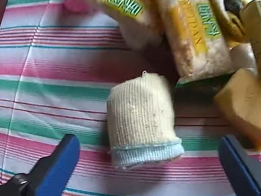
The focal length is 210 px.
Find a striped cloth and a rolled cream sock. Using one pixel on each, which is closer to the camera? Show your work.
Striped cloth: pixel (58, 98), depth ≈ 20.4 cm
Rolled cream sock: pixel (140, 120), depth ≈ 15.1 cm
Comparison: 15.1 < 20.4
Answer: rolled cream sock
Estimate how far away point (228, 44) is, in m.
0.18
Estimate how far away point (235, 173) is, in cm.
8.8
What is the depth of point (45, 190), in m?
0.07
